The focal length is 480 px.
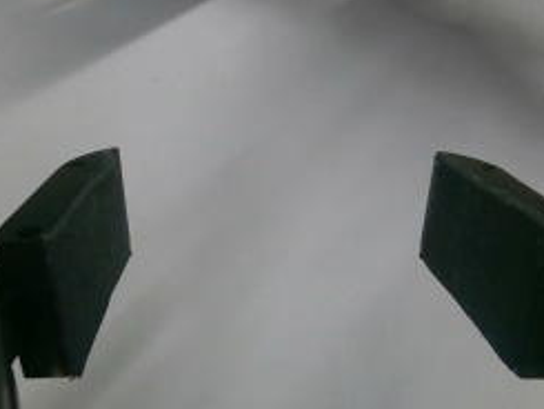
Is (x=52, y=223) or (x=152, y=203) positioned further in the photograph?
(x=152, y=203)

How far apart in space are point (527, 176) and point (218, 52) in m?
0.149

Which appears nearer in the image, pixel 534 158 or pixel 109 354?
pixel 109 354

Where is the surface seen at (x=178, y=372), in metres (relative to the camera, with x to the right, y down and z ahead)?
(-0.027, 0.048, 0.137)

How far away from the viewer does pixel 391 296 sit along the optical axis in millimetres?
172

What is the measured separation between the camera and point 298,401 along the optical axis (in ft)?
0.474

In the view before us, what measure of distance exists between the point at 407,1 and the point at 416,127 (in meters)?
0.086

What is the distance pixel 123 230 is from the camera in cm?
10.7

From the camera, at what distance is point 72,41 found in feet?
0.580

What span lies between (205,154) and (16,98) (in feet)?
0.222

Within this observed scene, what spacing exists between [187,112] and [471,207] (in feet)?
0.378

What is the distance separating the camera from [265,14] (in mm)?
218

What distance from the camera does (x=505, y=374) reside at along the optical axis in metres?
0.173

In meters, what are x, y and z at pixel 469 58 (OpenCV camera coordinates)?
(0.101, -0.075, 0.252)

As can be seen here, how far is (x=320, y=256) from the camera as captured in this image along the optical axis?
170mm

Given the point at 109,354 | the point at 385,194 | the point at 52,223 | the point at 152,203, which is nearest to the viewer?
the point at 52,223

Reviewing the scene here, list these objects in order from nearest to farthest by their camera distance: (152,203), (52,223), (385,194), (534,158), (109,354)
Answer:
(52,223)
(109,354)
(152,203)
(385,194)
(534,158)

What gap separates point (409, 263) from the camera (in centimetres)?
18.1

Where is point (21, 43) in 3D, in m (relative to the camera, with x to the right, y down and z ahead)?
(-0.092, -0.059, 0.169)

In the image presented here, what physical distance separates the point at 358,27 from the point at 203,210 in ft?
0.431

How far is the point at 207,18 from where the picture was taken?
205 millimetres

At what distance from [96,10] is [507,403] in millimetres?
210

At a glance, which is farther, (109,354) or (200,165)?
(200,165)
